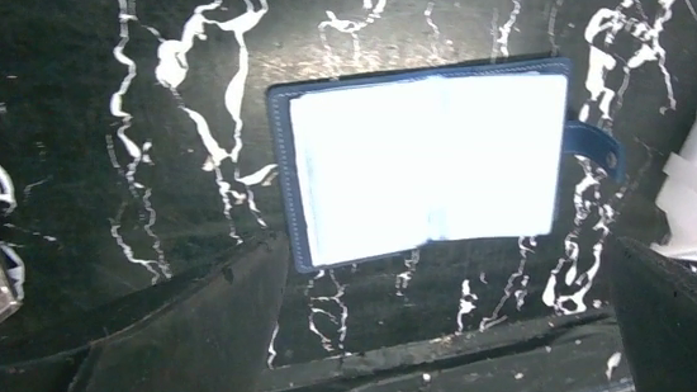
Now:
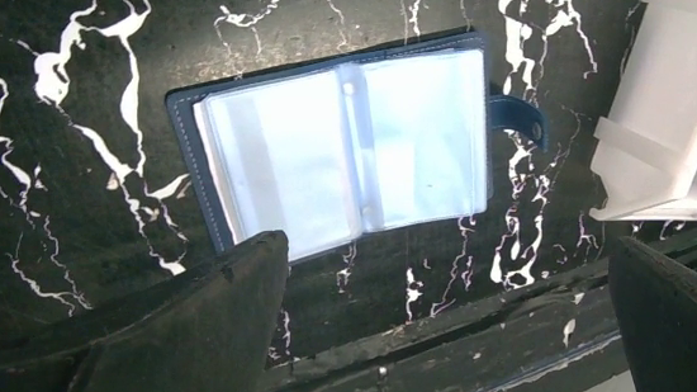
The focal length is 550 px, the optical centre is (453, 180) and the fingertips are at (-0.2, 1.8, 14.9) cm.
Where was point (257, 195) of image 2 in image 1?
[334, 192]
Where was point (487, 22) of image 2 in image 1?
[572, 49]
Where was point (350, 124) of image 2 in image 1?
[429, 135]
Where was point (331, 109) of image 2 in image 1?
[414, 118]
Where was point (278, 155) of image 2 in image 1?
[357, 156]
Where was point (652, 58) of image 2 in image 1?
out of view
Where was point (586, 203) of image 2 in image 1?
[647, 237]
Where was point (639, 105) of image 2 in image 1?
out of view
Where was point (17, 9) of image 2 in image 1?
out of view
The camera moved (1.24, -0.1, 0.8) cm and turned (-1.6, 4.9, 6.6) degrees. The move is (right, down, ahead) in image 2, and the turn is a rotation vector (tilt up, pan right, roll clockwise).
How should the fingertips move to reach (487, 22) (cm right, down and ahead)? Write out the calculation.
In image 1: (572, 49)
Lens distortion: small
With the camera's turn undone = (572, 49) rotated by (1.6, -4.9, -6.6) degrees = (508, 24)
Shift in x = 508 − 487 = 21 px
Pixels from centre = 508 − 453 = 55 px
Depth = (focal length × move right − pixels from centre × move ahead) / shift = (550 × 1.24 − 55 × 0.8) / 21 = (682 − 44) / 21 = 638 / 21 = 30.4 cm
Right of the camera = (x − centre x) × depth / focal length = (487 − 453) × 30.4 / 550 = 1.9 cm
Down from the camera = (y − centre y) × depth / focal length = (22 − 180) × 30.4 / 550 = -8.7 cm
Offset = (right, down, depth) − fingertips = (1.9, -8.7, 30.4) − (-0.2, 1.8, 14.9) = (2.1, -10.5, 15.5) cm
Between the fingers? no
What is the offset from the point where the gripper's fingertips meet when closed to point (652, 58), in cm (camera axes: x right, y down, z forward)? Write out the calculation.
In image 1: out of view, so can't triangulate
Depth by eye ≈ 33.8 cm
Right of the camera = (x − centre x) × depth / focal length = (652 − 453) × 33.8 / 550 = 12.2 cm
Down from the camera = (y − centre y) × depth / focal length = (58 − 180) × 33.8 / 550 = -7.5 cm
Offset = (right, down, depth) − fingertips = (12.2, -7.5, 33.8) − (-0.2, 1.8, 14.9) = (12.4, -9.3, 18.9) cm
Between the fingers? no
